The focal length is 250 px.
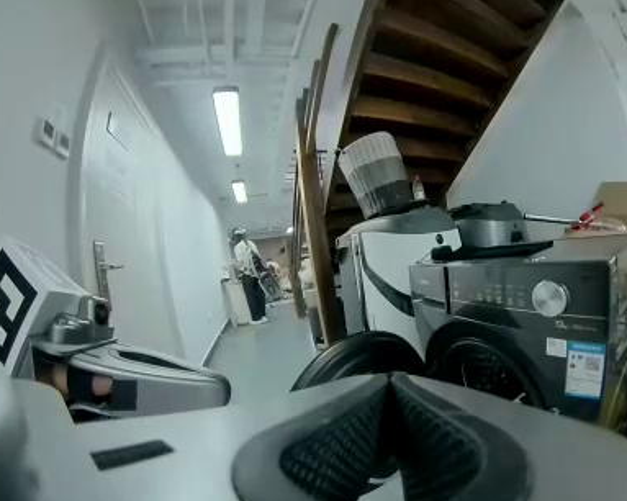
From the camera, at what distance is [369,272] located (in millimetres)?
1202

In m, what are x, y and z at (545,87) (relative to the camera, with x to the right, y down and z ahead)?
(1.507, -1.203, 1.029)

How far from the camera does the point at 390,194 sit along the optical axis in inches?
49.74

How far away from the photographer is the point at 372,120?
5.011ft

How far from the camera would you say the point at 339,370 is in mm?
559

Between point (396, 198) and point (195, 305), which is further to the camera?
point (195, 305)

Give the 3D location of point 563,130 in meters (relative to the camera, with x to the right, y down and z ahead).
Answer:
(1.590, -0.858, 0.994)

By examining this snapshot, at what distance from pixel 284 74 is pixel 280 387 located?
8.552ft

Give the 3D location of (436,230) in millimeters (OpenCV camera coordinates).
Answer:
(575, -102, 1073)

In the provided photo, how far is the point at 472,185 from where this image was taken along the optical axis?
1.819 meters

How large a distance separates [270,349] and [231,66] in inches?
106.15

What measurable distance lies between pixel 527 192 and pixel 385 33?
4.816ft

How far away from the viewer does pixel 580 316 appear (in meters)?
0.241

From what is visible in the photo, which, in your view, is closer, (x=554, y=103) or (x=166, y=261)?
(x=554, y=103)

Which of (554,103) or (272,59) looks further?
(272,59)

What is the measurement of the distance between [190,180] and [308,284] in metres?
1.860

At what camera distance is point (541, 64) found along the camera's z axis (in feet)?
3.297

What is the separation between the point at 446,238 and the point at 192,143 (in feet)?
10.062

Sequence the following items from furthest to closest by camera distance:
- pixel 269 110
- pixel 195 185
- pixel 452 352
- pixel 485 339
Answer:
pixel 195 185, pixel 269 110, pixel 452 352, pixel 485 339

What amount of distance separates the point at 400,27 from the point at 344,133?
28.02 inches

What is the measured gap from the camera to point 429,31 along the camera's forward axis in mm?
1054

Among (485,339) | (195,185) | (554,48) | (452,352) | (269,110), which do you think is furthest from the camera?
(195,185)

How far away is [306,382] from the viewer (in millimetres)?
531
